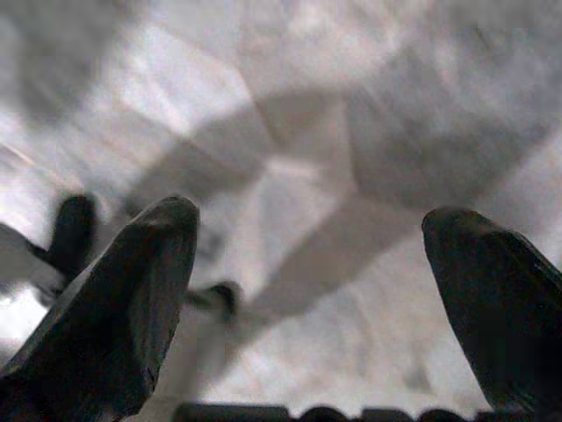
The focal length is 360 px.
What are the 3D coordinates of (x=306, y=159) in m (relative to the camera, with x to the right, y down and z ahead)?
(0.047, -0.086, 0.638)

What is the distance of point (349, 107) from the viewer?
646 millimetres

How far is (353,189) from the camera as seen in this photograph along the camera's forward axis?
646 millimetres

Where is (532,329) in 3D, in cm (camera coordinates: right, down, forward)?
(4.5, 2.1, 6.3)

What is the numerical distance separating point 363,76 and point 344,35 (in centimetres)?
8.3

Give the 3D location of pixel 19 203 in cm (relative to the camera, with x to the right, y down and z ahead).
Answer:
(-42.7, -0.7, 57.7)

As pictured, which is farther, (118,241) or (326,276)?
(326,276)

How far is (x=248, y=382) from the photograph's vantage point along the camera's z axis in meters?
0.625

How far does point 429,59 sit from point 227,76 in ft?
1.252

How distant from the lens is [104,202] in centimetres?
59.3

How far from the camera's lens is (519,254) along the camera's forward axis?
0.070 metres

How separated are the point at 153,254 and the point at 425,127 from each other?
68.1 centimetres

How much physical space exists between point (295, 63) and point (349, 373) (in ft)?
1.880

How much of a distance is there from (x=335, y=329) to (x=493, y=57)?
60.5 cm

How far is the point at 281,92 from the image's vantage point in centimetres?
63.5

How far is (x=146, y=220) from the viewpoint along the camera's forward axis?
82mm

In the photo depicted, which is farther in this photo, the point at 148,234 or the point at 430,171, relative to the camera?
the point at 430,171

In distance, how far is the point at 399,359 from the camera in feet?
2.174

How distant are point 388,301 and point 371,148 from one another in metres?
0.285

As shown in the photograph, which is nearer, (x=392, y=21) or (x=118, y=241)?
(x=118, y=241)

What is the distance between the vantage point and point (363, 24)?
65.5 centimetres
